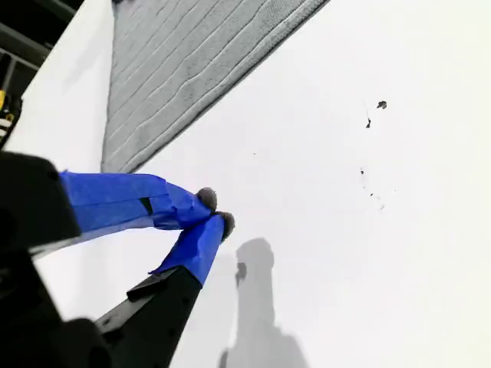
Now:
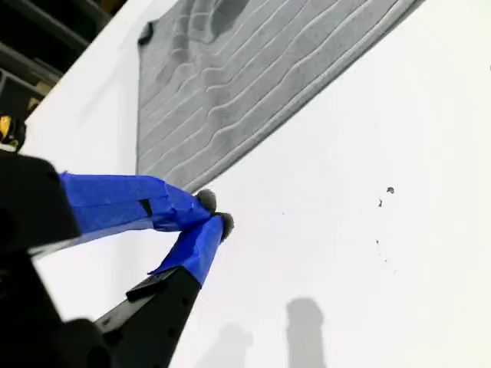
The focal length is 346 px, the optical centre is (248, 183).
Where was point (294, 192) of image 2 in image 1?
[259, 139]
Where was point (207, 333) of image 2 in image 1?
hidden
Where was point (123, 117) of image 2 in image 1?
[98, 81]
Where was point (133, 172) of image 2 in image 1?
[102, 138]
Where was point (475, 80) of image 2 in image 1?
out of view
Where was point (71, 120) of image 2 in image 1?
[55, 92]
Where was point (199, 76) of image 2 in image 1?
[169, 22]
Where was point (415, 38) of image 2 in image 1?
out of view
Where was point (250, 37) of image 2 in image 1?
out of view
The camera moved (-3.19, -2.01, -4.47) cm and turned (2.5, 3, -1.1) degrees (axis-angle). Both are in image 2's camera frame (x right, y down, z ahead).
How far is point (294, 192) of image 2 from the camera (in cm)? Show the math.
Same point in image 1: (259, 139)
Lens distortion: small
Without the rotation = (259, 139) rotated by (-2.5, -3, 1.1) degrees = (242, 154)
Parallax in x = 242 − 294 = -52 px
Pixels from centre = 242 − 248 = -6 px
Depth = (focal length × move right − pixels from centre × move ahead) / parallax = (346 × (-3.19) − (-6) × (-4.47)) / (-52) = (-1103.74 − 26.82) / (-52) = -1130.56 / (-52) = 21.7 cm
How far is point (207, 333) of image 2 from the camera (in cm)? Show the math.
Same point in image 1: hidden, so can't triangulate
Depth by eye ≈ 22.1 cm
